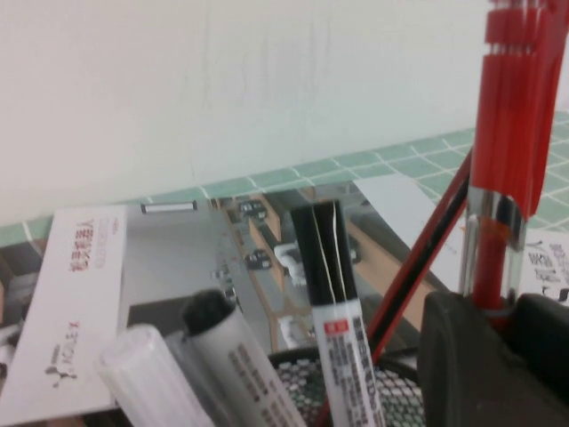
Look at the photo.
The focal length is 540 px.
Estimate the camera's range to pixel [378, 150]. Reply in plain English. It's roughly 56.3cm from the lens.
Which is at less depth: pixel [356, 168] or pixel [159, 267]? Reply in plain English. pixel [159, 267]
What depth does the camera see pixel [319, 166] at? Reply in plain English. Pixel [319, 166] sits about 51.9cm away.
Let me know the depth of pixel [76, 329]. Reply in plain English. 29.7cm or so.
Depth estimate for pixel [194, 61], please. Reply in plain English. It's about 41.7cm away.
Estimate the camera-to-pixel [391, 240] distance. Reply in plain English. Close to 37.7cm.
